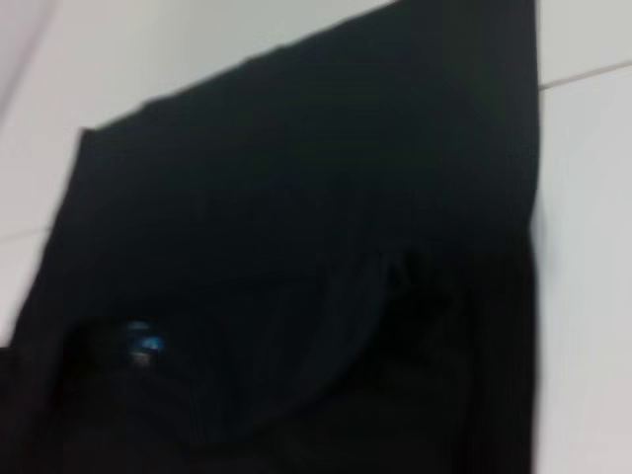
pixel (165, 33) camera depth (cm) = 71
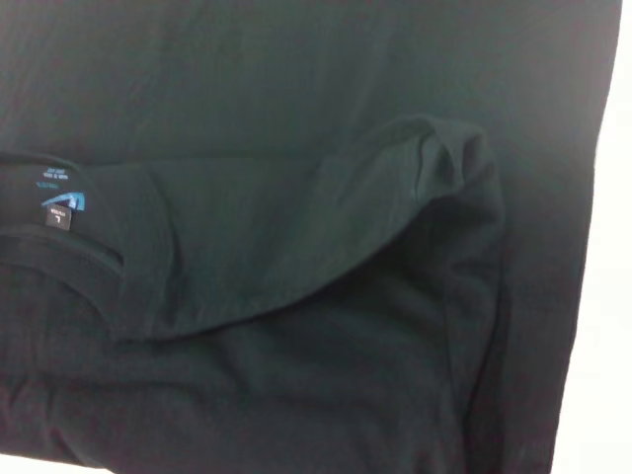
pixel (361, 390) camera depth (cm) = 27
